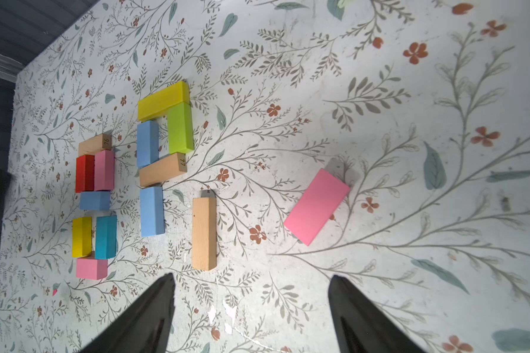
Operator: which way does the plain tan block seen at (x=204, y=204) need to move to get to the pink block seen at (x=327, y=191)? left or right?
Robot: Right.
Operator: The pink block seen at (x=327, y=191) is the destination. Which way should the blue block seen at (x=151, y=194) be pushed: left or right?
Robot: Right.
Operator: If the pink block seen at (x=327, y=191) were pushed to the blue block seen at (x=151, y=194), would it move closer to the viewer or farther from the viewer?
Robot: Farther.
